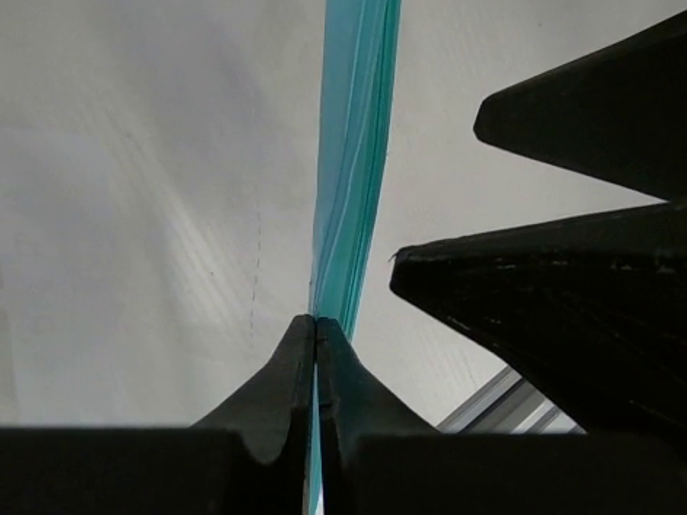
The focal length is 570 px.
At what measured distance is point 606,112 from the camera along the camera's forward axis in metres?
0.153

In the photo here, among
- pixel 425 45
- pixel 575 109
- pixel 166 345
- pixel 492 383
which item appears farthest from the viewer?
pixel 492 383

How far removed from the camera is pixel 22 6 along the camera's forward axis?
0.182m

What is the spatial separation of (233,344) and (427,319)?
106 mm

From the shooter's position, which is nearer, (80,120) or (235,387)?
(80,120)

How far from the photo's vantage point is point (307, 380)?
9.9 centimetres

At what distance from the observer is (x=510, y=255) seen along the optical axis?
105mm

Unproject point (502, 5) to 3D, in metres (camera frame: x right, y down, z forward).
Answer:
(0.079, -0.125, 0.281)

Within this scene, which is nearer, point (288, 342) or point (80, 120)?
point (288, 342)

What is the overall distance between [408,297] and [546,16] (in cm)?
23.5

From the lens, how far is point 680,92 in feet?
0.468

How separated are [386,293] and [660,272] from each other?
0.194 meters

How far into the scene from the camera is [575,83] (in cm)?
15.2

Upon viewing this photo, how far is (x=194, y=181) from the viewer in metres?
0.223

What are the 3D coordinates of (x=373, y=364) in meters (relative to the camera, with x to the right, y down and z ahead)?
(0.015, 0.054, 0.288)

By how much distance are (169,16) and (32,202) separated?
0.083 metres

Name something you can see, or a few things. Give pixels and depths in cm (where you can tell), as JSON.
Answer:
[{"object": "clear bag film", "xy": [106, 195]}, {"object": "zipper", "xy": [357, 122], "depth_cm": 14.0}]

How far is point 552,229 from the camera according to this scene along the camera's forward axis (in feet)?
0.338
